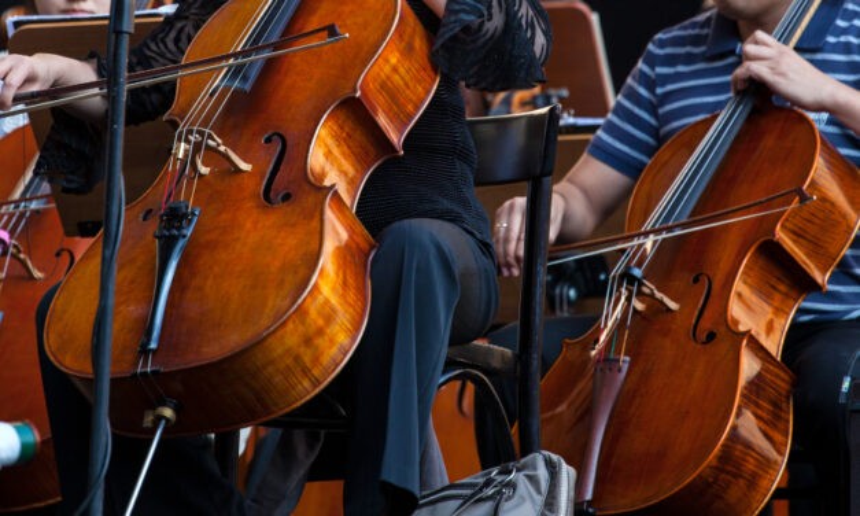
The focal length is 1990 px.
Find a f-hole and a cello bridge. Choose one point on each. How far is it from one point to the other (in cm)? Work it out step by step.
F-hole: at (276, 169), depth ≈ 267.3 cm
Cello bridge: at (202, 146), depth ≈ 272.0 cm
Offset across the image ≈ 11.0 cm
Depth offset = 272.0 - 267.3 = 4.7 cm
Straight-line distance = √(offset across the image² + depth offset²) = √(11.0² + 4.7²) = 12.0 cm
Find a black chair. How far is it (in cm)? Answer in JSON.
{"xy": [482, 360], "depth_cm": 296.8}
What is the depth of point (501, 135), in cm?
304.8
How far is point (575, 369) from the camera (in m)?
3.084
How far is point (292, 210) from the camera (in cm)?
259.1
